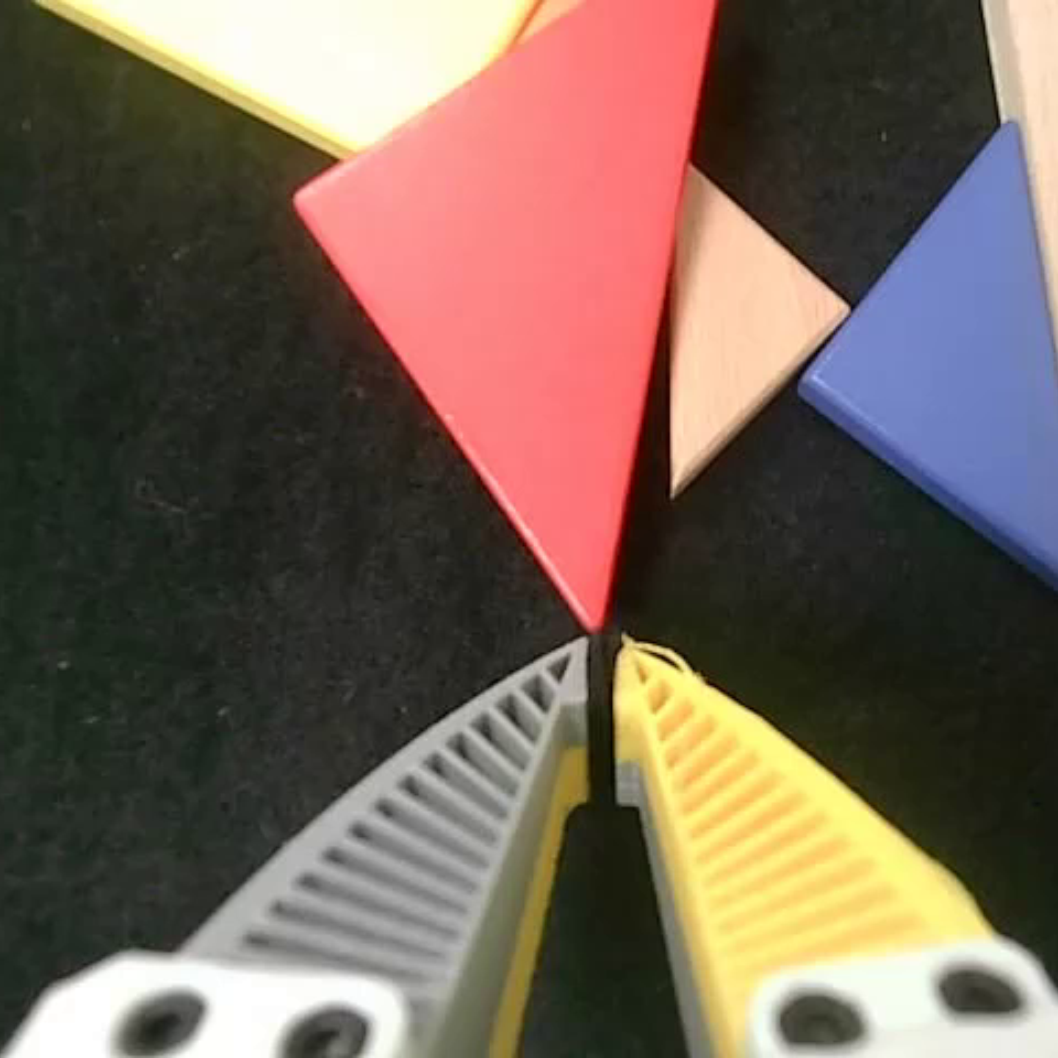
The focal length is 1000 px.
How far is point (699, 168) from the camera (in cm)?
14.3
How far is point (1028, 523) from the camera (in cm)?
13.0
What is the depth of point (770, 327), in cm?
13.4
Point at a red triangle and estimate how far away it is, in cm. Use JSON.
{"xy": [501, 236], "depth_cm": 12.6}
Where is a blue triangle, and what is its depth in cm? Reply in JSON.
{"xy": [942, 375], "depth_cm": 13.4}
